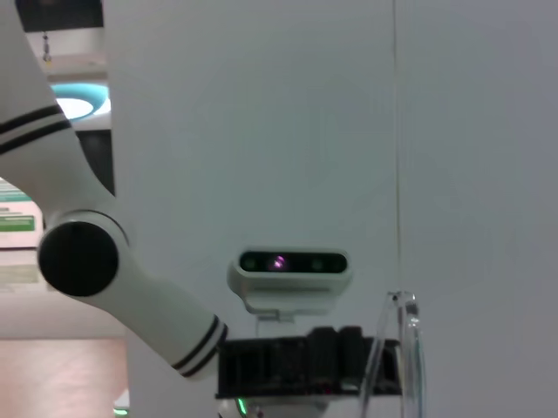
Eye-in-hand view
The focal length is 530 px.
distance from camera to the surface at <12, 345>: 414.8 cm
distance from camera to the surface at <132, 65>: 76.0 cm
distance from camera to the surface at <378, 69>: 72.2 cm
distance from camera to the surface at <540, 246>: 71.5 cm
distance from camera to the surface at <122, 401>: 236.9 cm
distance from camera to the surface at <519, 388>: 73.5 cm
